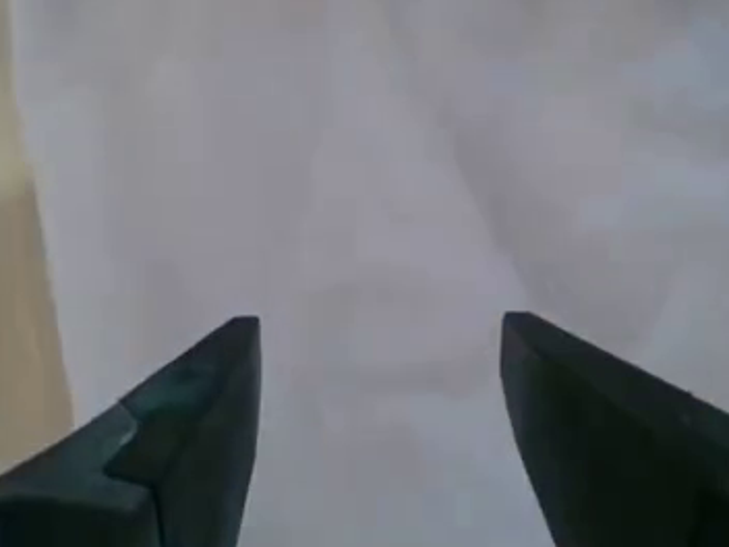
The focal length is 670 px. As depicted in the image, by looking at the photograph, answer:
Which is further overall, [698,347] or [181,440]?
[698,347]

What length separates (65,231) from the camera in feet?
0.64

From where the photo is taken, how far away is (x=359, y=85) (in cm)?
20.4

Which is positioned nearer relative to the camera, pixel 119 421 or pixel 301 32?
pixel 119 421

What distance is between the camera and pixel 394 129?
0.650 ft

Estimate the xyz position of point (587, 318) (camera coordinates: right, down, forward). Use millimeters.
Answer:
(56, 11, 174)

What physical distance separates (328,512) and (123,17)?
0.17m

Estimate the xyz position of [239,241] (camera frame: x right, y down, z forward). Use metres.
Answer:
(-0.036, -0.009, 0.190)

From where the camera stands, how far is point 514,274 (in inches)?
7.07

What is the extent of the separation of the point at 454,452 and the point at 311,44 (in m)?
0.13

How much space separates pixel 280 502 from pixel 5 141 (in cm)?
14.4

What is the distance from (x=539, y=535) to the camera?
0.16 metres

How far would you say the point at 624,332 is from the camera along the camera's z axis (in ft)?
0.56

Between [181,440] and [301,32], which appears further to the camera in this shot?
[301,32]

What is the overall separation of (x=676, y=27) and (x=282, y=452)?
0.545 feet

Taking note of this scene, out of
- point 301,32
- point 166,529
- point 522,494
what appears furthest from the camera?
point 301,32

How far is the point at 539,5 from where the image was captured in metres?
0.21

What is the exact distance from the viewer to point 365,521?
0.16 m

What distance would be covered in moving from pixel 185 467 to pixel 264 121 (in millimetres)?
154

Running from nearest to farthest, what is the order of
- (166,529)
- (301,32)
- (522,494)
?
1. (166,529)
2. (522,494)
3. (301,32)

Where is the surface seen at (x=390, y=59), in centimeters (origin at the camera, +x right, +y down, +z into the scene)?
(0.8, -6.7, 20.7)

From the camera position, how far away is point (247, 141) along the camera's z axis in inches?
7.91
